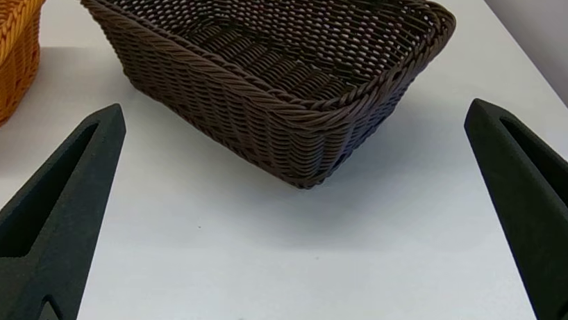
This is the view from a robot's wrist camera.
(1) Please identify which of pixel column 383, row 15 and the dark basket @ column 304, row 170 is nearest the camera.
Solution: The dark basket @ column 304, row 170.
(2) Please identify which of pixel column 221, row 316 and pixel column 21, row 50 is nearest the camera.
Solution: Pixel column 221, row 316.
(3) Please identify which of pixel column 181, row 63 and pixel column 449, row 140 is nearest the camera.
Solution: Pixel column 181, row 63.
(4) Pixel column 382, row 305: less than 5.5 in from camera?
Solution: No.
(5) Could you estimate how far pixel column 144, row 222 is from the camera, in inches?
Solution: 14.6 in.
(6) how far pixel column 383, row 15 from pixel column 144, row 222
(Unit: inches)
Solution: 11.7 in.
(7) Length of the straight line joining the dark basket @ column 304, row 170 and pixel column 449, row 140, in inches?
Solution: 6.6 in.
